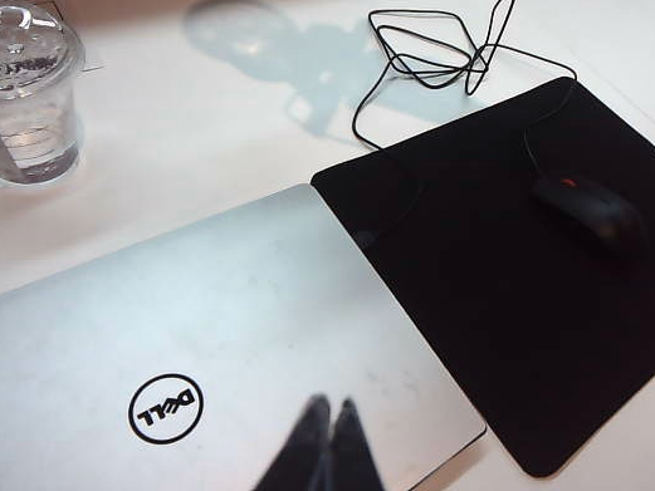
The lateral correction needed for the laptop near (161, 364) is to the left.
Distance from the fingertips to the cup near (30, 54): 37 centimeters.
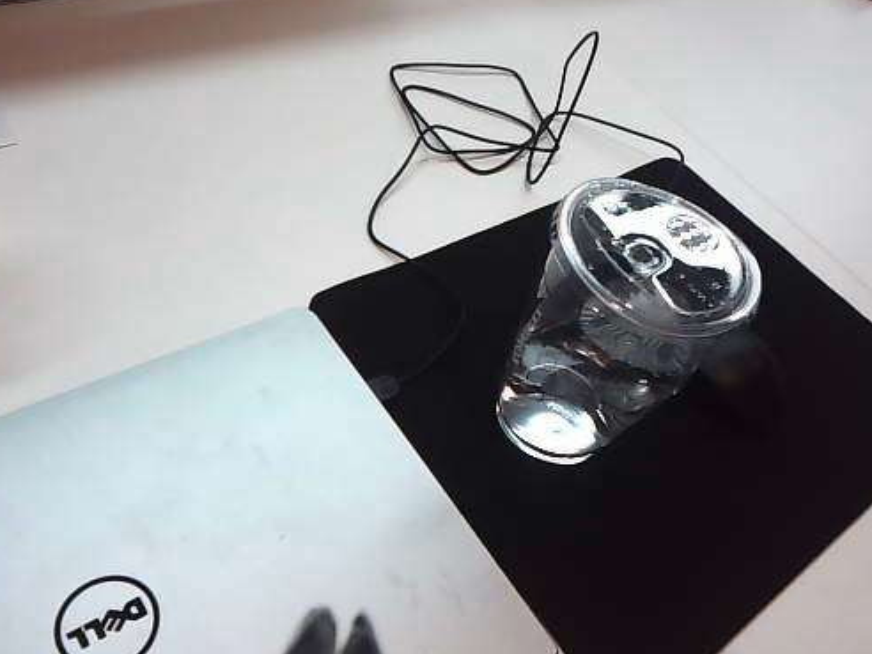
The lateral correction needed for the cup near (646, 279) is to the right.
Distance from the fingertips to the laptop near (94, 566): 29 centimeters.
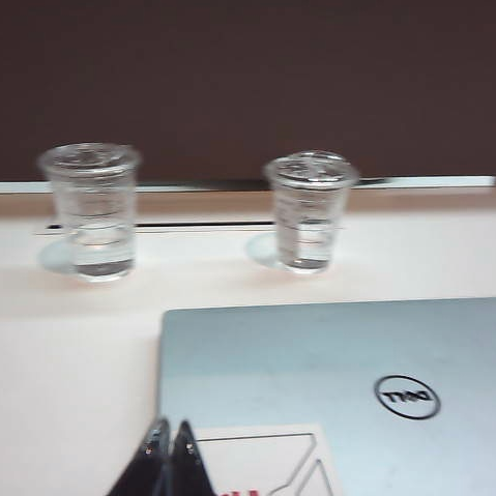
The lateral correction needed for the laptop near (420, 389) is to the right.
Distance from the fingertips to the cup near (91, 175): 36 centimeters.
